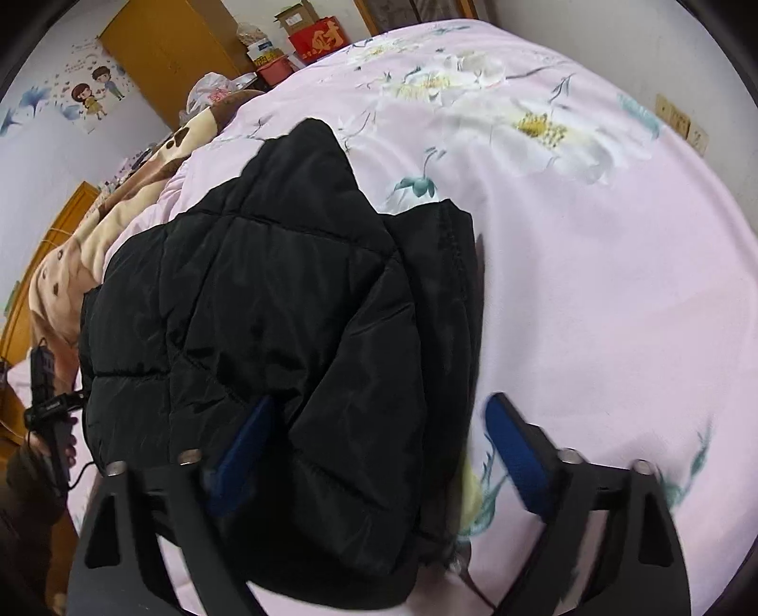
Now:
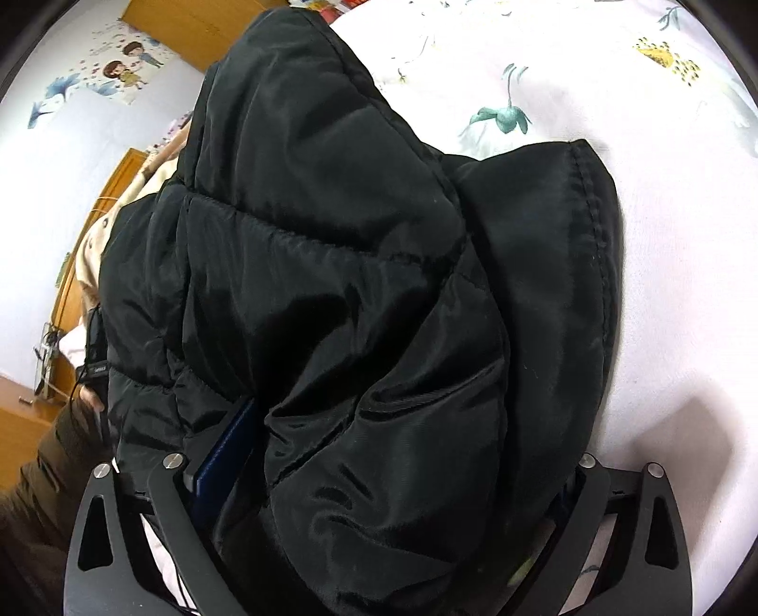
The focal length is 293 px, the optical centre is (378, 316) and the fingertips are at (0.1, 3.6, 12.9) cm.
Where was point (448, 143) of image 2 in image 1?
[380, 204]
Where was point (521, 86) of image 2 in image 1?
[437, 164]
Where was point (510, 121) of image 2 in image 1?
[422, 188]
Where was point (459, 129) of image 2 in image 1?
[387, 193]
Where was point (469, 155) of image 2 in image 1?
[390, 213]
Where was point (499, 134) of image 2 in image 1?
[414, 197]
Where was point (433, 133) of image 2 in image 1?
[376, 194]
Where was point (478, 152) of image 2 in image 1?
[398, 210]
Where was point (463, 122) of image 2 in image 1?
[390, 188]
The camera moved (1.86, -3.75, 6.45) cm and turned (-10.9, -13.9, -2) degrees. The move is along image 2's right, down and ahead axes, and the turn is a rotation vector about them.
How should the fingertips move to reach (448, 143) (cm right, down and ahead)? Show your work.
Same point in image 1: (380, 204)
Lens distortion: too large to triangulate
Depth by eye ~ 14.9 cm
Right of the camera ~ 4.2 cm
Down from the camera ~ -10.3 cm
From the fingertips = (right, down, depth) - fingertips = (4.2, -10.3, 14.9) - (0.1, 3.6, 12.9) = (4.1, -13.9, 2.0) cm
Is that point where the fingertips would close? no
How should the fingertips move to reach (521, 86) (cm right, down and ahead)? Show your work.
Same point in image 1: (437, 164)
Lens distortion: too large to triangulate
Depth by eye ~ 11.2 cm
Right of the camera ~ 8.2 cm
Down from the camera ~ -13.2 cm
From the fingertips = (right, down, depth) - fingertips = (8.2, -13.2, 11.2) - (0.1, 3.6, 12.9) = (8.1, -16.8, -1.7) cm
Is that point where the fingertips would close? no
